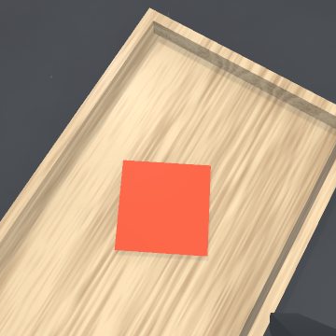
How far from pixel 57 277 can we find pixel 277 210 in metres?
0.137

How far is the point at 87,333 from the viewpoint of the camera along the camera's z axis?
0.188 meters

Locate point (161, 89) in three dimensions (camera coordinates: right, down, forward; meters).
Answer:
(-0.004, -0.052, 0.221)

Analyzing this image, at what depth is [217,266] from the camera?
0.645 feet

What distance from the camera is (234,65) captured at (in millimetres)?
214

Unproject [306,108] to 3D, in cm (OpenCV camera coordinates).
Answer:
(8.7, -3.8, 21.2)

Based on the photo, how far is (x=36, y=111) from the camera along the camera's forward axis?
8.68 inches

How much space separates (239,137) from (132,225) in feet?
0.285

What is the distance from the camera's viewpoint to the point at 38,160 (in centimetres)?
21.3

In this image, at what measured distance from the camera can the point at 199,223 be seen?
19.8cm

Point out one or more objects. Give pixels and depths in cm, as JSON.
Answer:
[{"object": "tray", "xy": [169, 120], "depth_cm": 21.7}, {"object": "tile", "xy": [163, 208], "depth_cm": 20.0}]

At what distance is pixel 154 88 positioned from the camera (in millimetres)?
222

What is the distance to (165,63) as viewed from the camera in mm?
226
